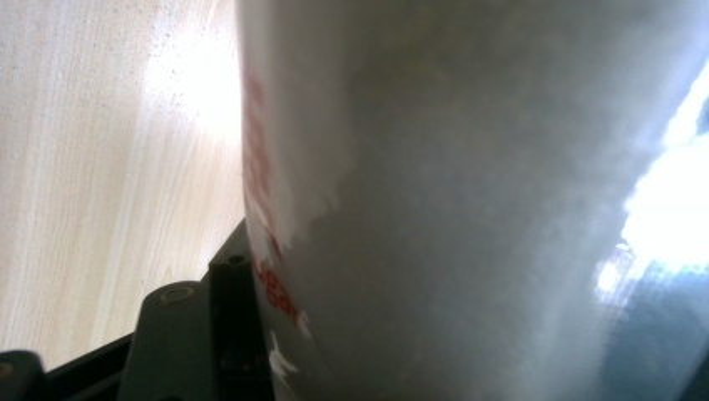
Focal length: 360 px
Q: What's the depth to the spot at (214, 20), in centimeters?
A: 24.6 cm
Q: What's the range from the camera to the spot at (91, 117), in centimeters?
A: 17.2 cm
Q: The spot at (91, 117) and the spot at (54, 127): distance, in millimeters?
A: 19 mm
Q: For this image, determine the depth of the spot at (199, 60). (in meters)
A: 0.243 m
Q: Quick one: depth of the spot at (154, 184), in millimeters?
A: 233 mm
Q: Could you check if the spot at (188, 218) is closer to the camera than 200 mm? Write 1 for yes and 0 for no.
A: 0
